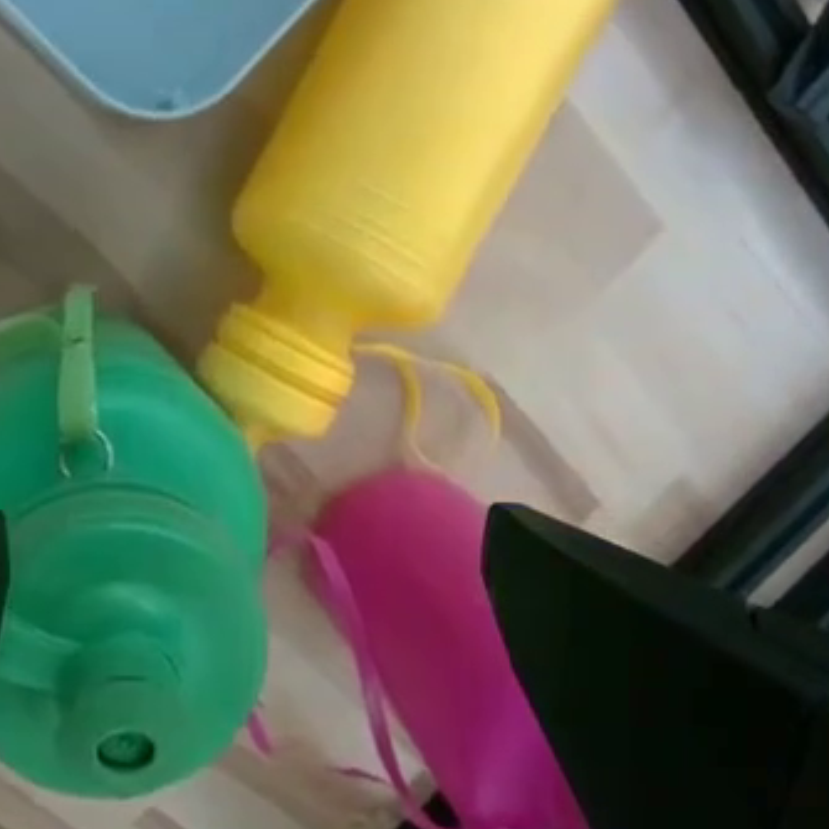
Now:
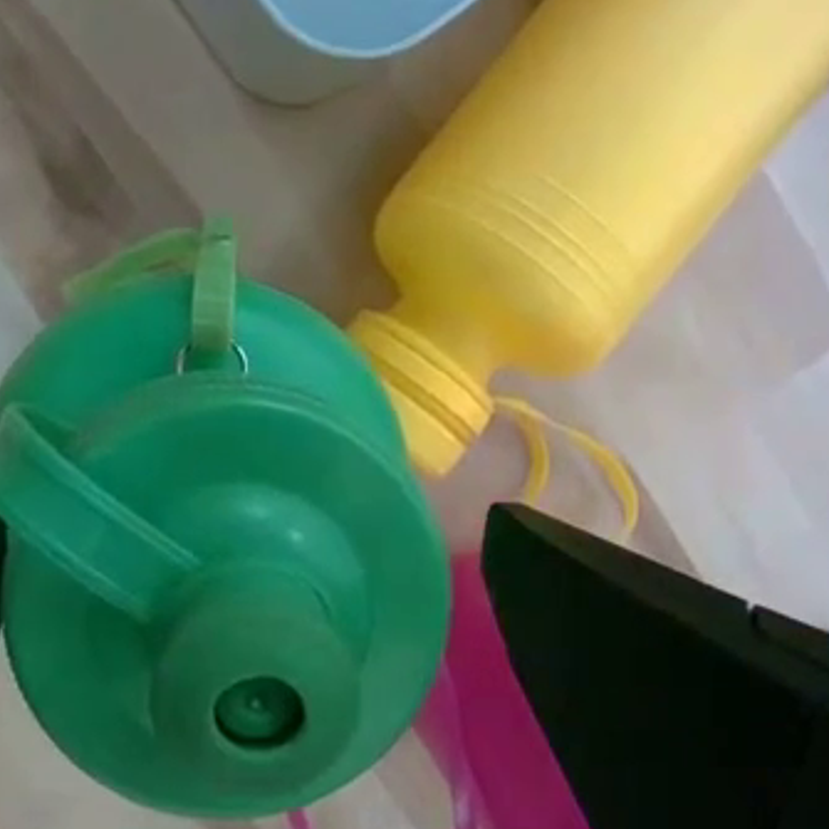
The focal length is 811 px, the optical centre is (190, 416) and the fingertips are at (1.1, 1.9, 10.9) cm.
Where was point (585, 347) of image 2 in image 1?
[420, 310]
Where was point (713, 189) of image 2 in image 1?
[502, 167]
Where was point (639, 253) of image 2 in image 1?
[448, 230]
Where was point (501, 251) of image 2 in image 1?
[333, 250]
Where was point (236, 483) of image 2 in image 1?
[106, 582]
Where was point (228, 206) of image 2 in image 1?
[103, 222]
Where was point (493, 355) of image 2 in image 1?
[346, 327]
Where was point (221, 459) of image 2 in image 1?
[94, 568]
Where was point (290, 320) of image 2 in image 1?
[152, 388]
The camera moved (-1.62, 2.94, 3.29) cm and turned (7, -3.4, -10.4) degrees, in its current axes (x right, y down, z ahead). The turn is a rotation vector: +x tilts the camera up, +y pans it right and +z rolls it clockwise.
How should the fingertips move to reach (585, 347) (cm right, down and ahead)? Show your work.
In image 1: (420, 310)
Lens distortion: small
With the camera's turn undone = (420, 310) rotated by (-7, 3.4, 10.4) degrees = (478, 456)
Parallax in y = 456 − 347 = 109 px
Pixels from centre = 456 − 416 = 40 px
Depth = (focal length × move down − pixels from centre × move ahead) / parallax = (811 × 2.94 − 40 × 3.29) / 109 = (2384.34 − 131.6) / 109 = 2252.74 / 109 = 20.7 cm
Right of the camera = (x − centre x) × depth / focal length = (585 − 190) × 20.7 / 811 = 10.1 cm
Down from the camera = (y − centre y) × depth / focal length = (347 − 416) × 20.7 / 811 = -1.8 cm
Offset = (right, down, depth) − fingertips = (10.1, -1.8, 20.7) − (1.1, 1.9, 10.9) = (9.0, -3.7, 9.8) cm
Is that point where the fingertips would close? no
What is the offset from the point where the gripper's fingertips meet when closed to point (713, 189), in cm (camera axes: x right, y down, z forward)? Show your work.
In image 1: (502, 167)
Lens distortion: small
With the camera's turn undone = (502, 167) rotated by (-7, 3.4, 10.4) degrees = (581, 330)
Parallax in y = 330 − 189 = 141 px
Pixels from centre = 330 − 416 = -86 px
Depth = (focal length × move down − pixels from centre × move ahead) / parallax = (811 × 2.94 − (-86) × 3.29) / 141 = (2384.34 − (-282.94)) / 141 = 2667.28 / 141 = 18.9 cm
Right of the camera ≈ 12.4 cm
Down from the camera ≈ -5.4 cm
Offset = (right, down, depth) − fingertips = (12.4, -5.4, 18.9) − (1.1, 1.9, 10.9) = (11.3, -7.3, 8.0) cm
Is that point where the fingertips would close? no
